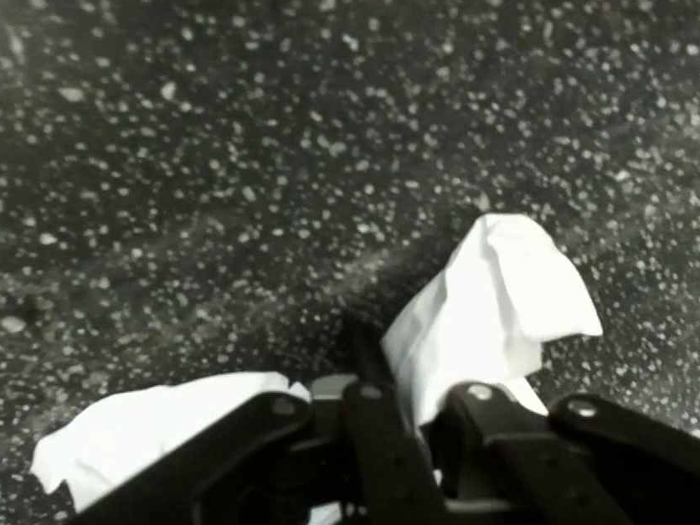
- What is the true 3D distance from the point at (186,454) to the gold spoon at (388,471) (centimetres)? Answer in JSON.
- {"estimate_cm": null}
